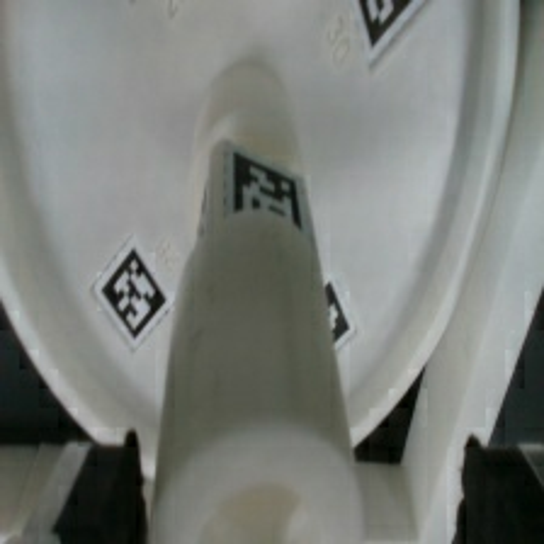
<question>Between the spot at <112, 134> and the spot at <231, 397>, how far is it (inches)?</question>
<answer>roughly 4.0 inches</answer>
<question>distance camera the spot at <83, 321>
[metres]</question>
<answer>Maybe 0.170 metres.</answer>
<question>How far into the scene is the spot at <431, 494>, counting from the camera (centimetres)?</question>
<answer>Its depth is about 19.7 centimetres.</answer>
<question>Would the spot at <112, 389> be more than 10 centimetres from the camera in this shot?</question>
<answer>yep</answer>
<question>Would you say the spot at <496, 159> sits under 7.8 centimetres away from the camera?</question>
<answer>nope</answer>
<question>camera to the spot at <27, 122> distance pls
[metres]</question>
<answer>Depth: 0.143 metres.</answer>
